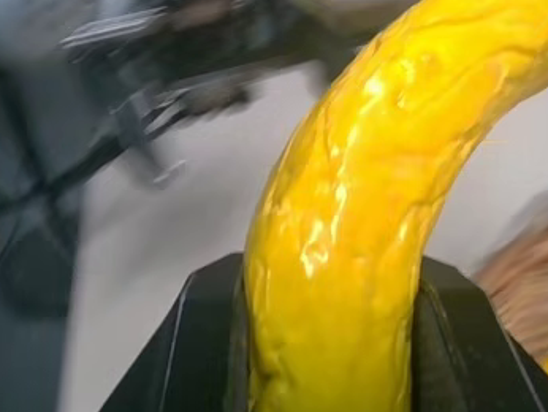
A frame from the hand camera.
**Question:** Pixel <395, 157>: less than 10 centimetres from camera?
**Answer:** Yes

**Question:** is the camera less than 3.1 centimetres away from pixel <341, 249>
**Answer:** No

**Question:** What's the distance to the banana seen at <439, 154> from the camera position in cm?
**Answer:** The depth is 7.4 centimetres.

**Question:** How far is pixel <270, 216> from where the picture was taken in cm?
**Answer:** Looks like 7.6 centimetres.

